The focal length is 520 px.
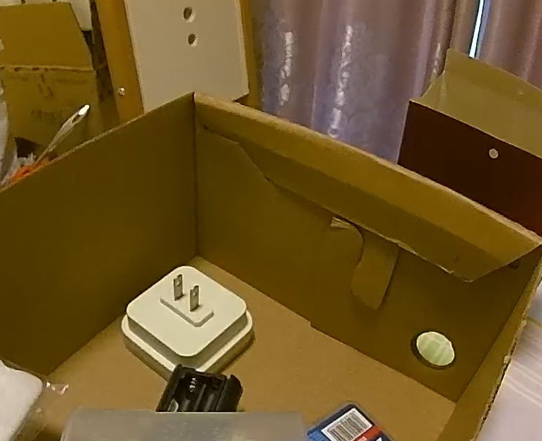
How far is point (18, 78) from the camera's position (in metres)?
0.922

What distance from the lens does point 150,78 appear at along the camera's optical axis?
34.84 inches

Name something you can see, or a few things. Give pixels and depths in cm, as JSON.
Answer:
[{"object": "box", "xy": [58, 222], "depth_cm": 24.9}]

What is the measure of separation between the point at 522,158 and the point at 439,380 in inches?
5.34

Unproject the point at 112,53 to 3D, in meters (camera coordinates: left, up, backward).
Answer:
(0.249, 0.287, -0.825)

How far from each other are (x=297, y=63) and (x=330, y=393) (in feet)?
4.225

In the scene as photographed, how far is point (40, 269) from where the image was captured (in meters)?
0.249

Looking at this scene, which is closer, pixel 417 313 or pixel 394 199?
pixel 394 199

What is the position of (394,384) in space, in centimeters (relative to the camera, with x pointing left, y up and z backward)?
(-7.6, -9.4, -30.0)

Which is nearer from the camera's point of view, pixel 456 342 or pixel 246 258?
pixel 456 342

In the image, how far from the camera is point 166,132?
0.294 meters

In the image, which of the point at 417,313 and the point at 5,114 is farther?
the point at 5,114

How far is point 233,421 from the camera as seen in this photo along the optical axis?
0.420 feet

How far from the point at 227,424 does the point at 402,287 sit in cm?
16.9

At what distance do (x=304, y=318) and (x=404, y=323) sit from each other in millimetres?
71

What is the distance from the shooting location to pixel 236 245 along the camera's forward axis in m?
0.342

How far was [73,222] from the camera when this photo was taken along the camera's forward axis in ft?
0.850

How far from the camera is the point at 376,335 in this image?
302 mm
